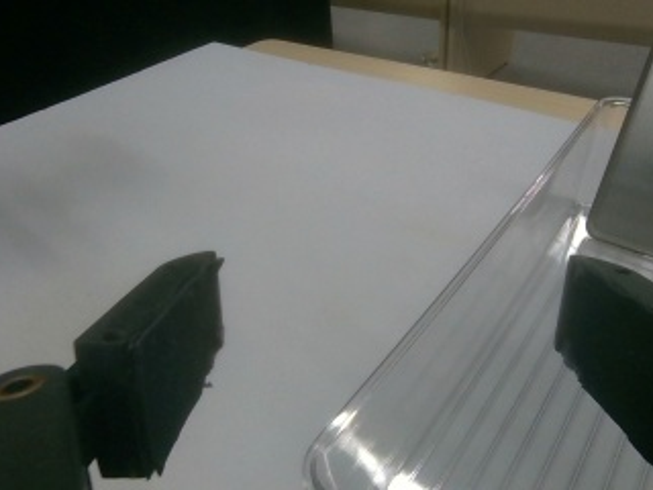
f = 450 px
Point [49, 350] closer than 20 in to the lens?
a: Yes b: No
a
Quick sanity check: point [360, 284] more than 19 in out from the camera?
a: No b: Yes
a
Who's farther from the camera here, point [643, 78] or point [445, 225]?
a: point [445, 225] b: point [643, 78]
a
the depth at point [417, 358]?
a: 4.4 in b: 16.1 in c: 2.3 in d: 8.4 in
d
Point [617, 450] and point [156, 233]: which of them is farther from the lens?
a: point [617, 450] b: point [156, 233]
b
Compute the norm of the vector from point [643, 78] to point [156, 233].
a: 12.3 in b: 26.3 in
a
